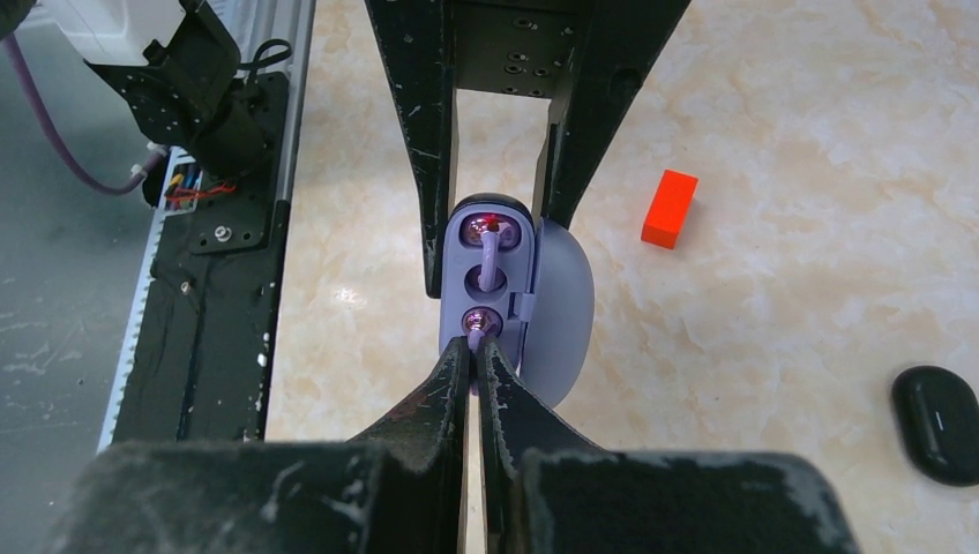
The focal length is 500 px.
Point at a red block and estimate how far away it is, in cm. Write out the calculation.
Position in the image: (678, 185)
Edges: (655, 244), (682, 174)
Apparent size = sqrt((682 - 655)^2 + (244 - 174)^2) = 75 px
Real size: about 5.5 cm
Depth = focal length * real size / apparent size = 500 * 5.5 / 75 = 36.7 cm
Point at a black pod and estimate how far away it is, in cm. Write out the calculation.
Position in the image: (936, 406)
Edges: (935, 367), (935, 479)
Apparent size = 479 - 367 = 112 px
Real size: about 6.3 cm
Depth = focal length * real size / apparent size = 500 * 6.3 / 112 = 28.1 cm
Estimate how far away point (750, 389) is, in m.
0.322
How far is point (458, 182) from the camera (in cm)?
42.3
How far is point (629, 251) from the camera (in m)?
0.374
